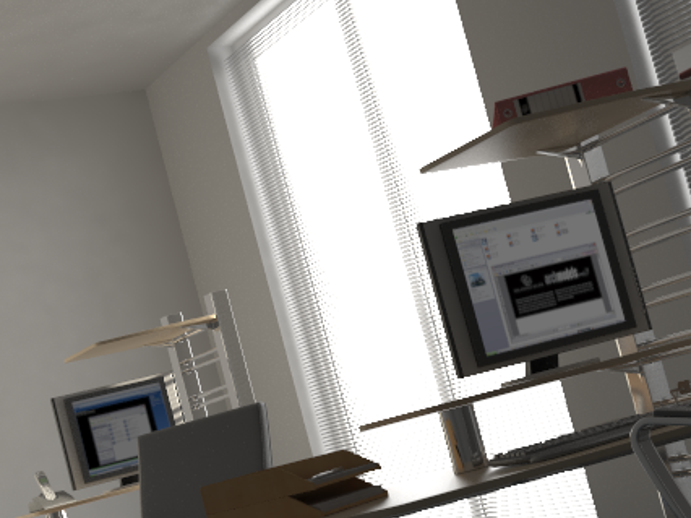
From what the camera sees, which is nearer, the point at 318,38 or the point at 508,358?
the point at 508,358

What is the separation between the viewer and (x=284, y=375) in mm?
7173

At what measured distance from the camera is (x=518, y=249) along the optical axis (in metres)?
3.41

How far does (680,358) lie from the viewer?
15.9 feet

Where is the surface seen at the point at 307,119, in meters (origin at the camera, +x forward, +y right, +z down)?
(6.96, -0.18, -0.67)

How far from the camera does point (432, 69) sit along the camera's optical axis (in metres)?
6.06

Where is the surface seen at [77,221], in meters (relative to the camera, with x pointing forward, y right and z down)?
(7.60, -1.42, -0.20)

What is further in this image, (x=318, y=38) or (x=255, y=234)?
(x=255, y=234)

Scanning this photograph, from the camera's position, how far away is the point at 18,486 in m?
7.11

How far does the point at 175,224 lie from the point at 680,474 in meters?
4.59

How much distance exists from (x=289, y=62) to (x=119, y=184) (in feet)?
4.76

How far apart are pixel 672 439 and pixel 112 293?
506cm

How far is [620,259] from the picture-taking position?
3.49 meters

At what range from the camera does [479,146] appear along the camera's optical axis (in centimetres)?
346

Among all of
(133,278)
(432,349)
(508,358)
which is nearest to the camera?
(508,358)

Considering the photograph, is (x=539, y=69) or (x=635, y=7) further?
(x=539, y=69)

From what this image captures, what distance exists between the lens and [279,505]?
2870 mm

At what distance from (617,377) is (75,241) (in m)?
3.47

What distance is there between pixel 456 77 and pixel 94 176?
2.69 meters

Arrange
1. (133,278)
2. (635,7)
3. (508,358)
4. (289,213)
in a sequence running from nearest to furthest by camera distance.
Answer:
(508,358)
(635,7)
(289,213)
(133,278)

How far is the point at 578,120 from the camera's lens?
347 centimetres

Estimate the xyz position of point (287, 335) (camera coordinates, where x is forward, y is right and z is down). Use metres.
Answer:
(7.15, -0.29, 0.38)

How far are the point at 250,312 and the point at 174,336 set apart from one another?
130 cm
